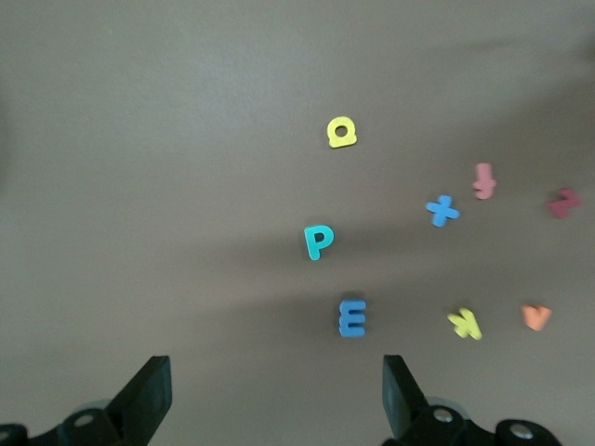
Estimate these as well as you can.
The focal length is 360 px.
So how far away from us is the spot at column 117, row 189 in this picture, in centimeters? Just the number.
31.3
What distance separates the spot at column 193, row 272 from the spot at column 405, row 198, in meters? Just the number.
0.208
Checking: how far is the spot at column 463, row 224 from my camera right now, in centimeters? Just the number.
34.4
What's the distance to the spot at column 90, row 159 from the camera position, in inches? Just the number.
12.1
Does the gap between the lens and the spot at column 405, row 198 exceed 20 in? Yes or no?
no
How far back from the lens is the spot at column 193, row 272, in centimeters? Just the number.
33.1
